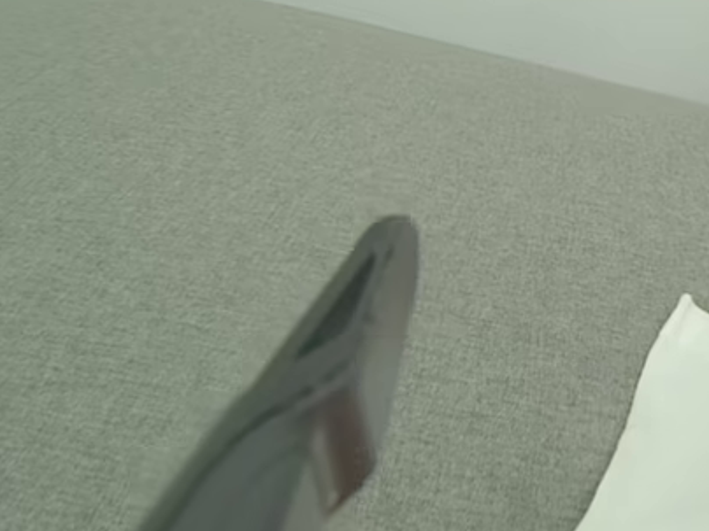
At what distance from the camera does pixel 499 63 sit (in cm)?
47.5

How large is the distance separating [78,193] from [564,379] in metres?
0.18

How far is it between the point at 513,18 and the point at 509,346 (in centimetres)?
43.2

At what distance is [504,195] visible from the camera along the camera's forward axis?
34.1 cm

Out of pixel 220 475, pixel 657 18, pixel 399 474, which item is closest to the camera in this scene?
pixel 220 475

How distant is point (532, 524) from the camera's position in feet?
0.74

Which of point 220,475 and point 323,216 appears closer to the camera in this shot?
point 220,475

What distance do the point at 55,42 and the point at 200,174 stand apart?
153mm

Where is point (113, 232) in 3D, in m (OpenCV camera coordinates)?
(-0.077, -0.012, 0.312)

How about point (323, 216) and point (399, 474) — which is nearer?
point (399, 474)

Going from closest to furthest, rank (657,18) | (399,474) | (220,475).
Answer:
(220,475)
(399,474)
(657,18)

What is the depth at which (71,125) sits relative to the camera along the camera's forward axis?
14.56 inches

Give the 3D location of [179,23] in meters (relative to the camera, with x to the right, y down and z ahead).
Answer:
(-0.088, -0.129, 0.476)

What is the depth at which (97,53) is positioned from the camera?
43.2cm

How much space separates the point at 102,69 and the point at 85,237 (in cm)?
13.5

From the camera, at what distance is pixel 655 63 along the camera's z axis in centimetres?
62.4

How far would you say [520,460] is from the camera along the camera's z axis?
0.24 metres

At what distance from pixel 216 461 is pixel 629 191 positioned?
30.7 cm

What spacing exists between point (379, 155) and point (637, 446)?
0.17 m

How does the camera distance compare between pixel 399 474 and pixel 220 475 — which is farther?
pixel 399 474

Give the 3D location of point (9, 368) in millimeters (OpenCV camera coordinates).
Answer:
(-91, 28, 263)

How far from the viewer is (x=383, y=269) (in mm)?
97

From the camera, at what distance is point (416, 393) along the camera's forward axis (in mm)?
257
